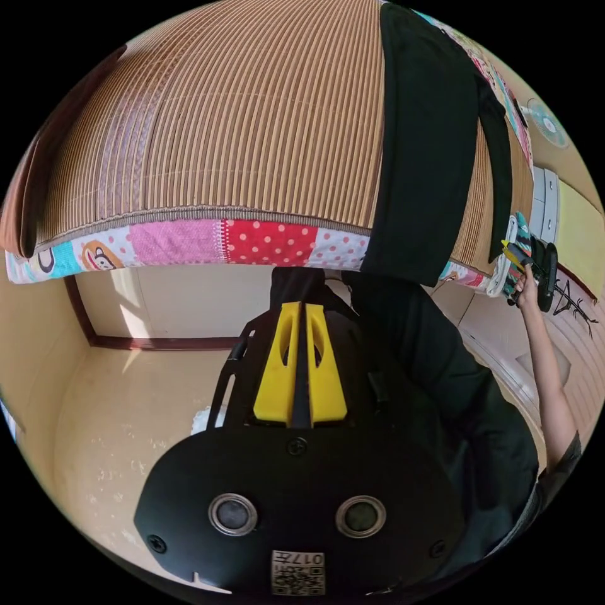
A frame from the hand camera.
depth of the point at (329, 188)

186 millimetres

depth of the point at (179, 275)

726 millimetres

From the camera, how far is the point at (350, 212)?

207 millimetres

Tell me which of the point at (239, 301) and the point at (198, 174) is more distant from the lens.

the point at (239, 301)

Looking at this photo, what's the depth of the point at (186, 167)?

130 millimetres

